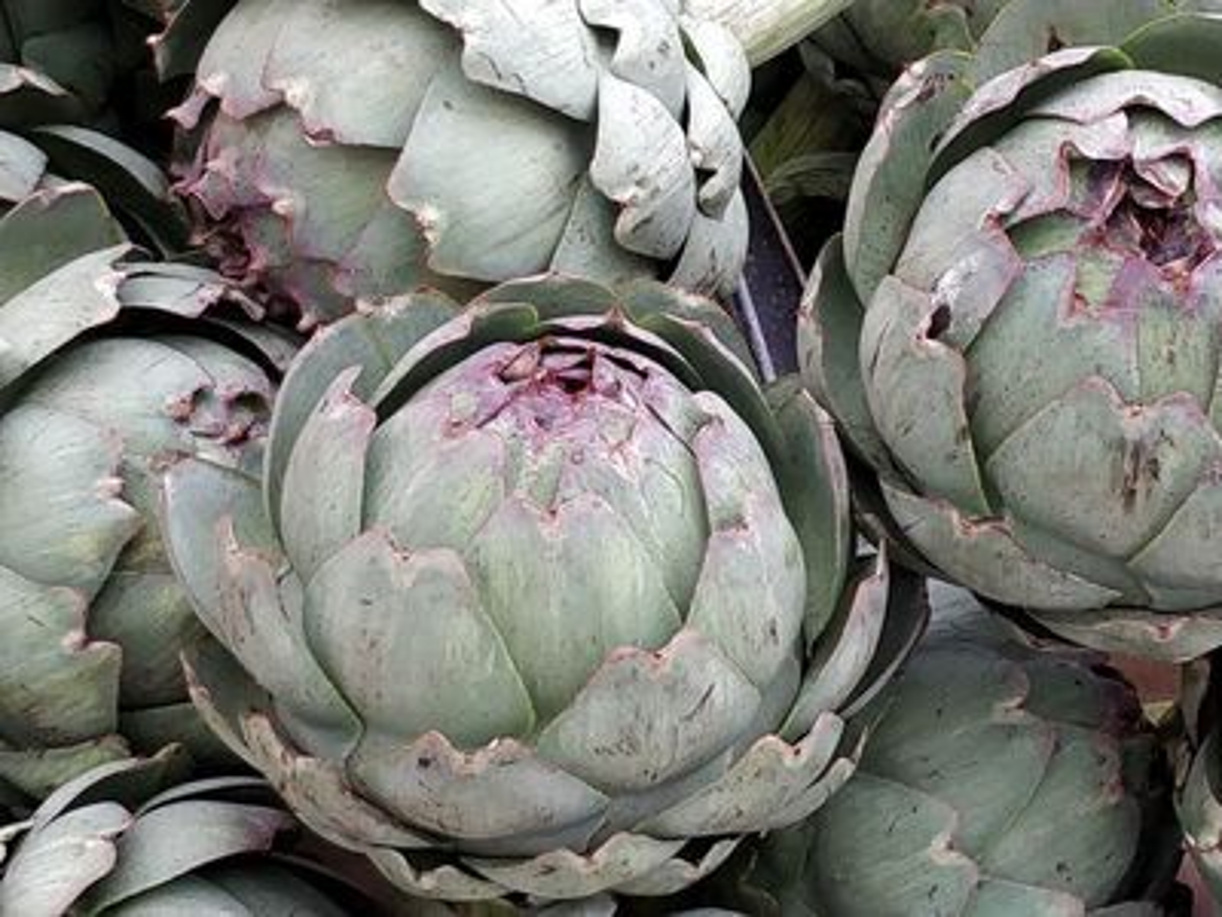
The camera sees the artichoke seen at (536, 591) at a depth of 55.8 cm.
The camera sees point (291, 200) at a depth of 63.5 cm.
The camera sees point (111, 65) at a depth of 75.7 cm.
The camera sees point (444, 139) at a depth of 62.9 cm.
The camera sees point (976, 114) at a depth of 59.9 cm.
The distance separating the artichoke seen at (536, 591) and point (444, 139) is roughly 10.6 cm.
